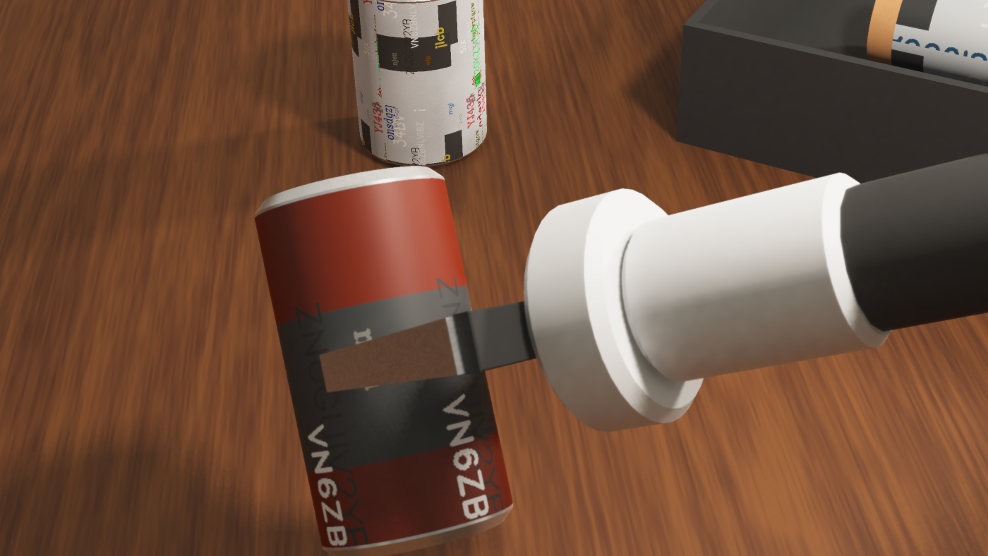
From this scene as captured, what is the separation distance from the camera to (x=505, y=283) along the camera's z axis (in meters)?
0.72

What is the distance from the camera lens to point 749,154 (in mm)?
805

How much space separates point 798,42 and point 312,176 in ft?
1.08

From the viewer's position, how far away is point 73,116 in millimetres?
863

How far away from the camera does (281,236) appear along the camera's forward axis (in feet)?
1.52

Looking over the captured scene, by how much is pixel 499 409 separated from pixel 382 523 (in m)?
0.20

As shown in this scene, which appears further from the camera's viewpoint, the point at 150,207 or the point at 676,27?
the point at 676,27

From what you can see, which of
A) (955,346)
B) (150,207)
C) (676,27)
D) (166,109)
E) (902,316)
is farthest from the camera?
(676,27)

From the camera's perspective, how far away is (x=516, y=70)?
0.90 metres

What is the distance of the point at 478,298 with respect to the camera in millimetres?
713

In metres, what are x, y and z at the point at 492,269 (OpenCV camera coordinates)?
(-0.001, -0.005, 0.732)

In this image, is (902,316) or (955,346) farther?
(955,346)

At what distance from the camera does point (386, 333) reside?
452 mm

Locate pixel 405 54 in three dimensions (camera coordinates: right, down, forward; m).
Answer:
(-0.047, -0.119, 0.760)

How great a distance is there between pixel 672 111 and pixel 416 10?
187 mm

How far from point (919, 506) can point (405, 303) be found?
26.3 centimetres

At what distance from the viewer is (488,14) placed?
95.8 cm

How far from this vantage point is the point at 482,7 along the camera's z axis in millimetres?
778

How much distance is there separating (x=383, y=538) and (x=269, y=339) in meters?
0.26

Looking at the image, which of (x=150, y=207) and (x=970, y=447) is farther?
(x=150, y=207)

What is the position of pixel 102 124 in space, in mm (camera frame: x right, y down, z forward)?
(-235, -92, 855)

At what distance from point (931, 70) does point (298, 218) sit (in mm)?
523

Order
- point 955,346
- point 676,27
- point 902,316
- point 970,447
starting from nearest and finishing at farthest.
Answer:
point 902,316, point 970,447, point 955,346, point 676,27
